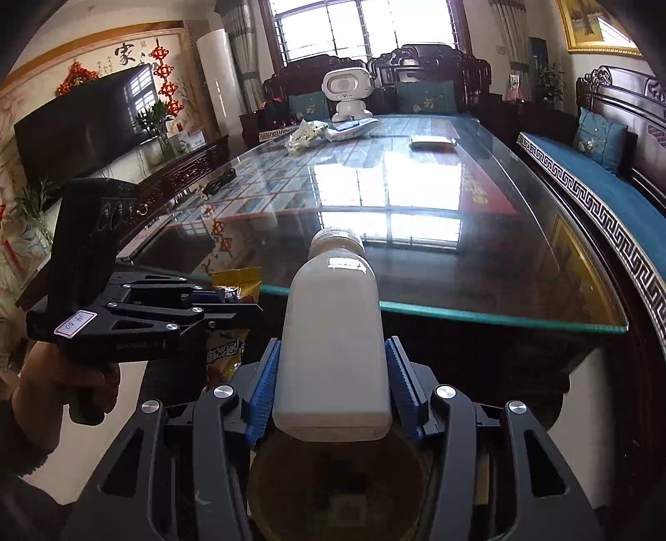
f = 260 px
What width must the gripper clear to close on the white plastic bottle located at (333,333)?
About 45 mm across.
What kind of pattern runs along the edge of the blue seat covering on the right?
It has a geometric, maze-like Greek key pattern in dark and light tones.
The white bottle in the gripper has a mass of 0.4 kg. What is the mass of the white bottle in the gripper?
The white bottle has a mass of 0.4 kg.
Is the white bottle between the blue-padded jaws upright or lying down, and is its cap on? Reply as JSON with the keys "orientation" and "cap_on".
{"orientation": "upright", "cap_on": true}
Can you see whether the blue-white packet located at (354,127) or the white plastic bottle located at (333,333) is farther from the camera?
The blue-white packet, I'd say.
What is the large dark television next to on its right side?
Red hanging decorations are next to the television on its right.
